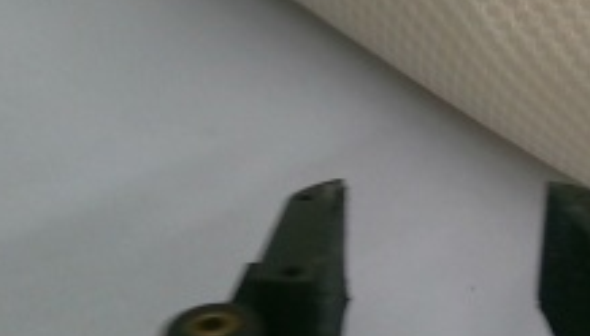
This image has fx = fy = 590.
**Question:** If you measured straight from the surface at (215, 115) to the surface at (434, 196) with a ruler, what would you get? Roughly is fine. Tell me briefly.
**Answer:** About 64 mm apart.

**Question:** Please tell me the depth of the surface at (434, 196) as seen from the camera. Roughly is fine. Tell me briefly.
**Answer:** Depth: 164 mm.

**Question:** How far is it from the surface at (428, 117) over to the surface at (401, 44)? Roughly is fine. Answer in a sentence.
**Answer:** I'd say 23 mm.

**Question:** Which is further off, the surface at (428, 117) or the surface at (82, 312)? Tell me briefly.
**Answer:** the surface at (428, 117)

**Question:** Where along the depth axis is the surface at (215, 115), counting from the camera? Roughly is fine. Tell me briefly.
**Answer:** Depth: 161 mm.

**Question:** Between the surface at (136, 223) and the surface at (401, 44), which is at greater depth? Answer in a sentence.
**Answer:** The surface at (401, 44) is further.

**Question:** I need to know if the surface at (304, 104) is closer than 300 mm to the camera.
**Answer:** Yes.

